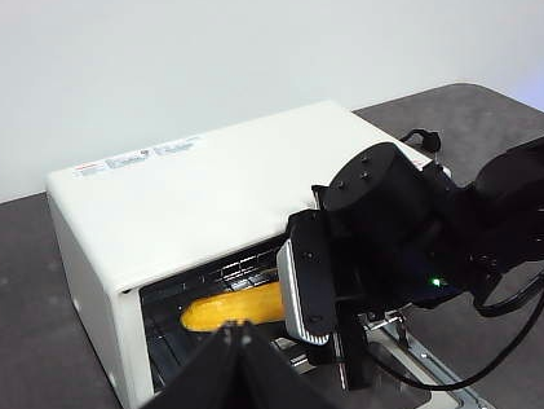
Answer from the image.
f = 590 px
Input: depth of the spot at (535, 396)
Answer in millimeters. Return JSON.
Output: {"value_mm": 620}
Input: Depth estimate for the corn at (234, 303), please. Answer in millimeters. Return JSON.
Output: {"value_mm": 471}
Input: What's the camera depth reading for the spot at (490, 141)? Answer in millimeters. Return JSON.
Output: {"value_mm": 1066}
Input: What's the depth of the spot at (384, 250) in this frame? Answer in millimeters. Return JSON.
Output: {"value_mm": 374}
Input: From where the camera sits, does the spot at (323, 145) lie nearer than the spot at (447, 152)? Return JSON.
Output: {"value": true}
Input: The spot at (490, 141) from the corn at (234, 303), distance? Answer in millimeters. Return JSON.
Output: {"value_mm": 750}
